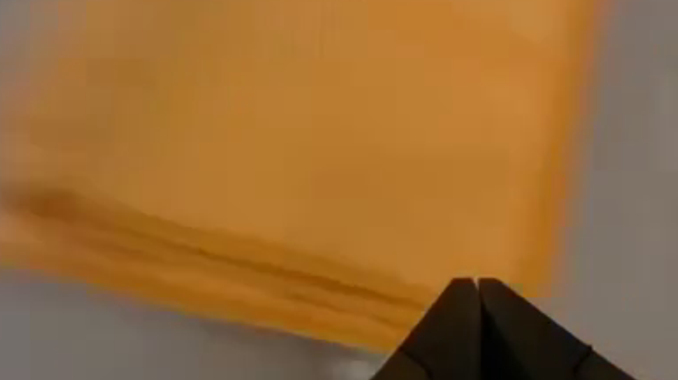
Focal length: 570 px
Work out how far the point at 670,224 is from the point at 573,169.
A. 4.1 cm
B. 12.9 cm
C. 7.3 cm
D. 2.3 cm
A.
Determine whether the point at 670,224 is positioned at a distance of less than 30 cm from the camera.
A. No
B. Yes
B.
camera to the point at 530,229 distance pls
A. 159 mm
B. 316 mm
A.
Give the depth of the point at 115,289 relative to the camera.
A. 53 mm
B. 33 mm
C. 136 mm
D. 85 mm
C.
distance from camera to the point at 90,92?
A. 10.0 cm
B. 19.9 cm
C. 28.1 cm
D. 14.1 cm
D.
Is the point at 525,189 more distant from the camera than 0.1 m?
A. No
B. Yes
B.
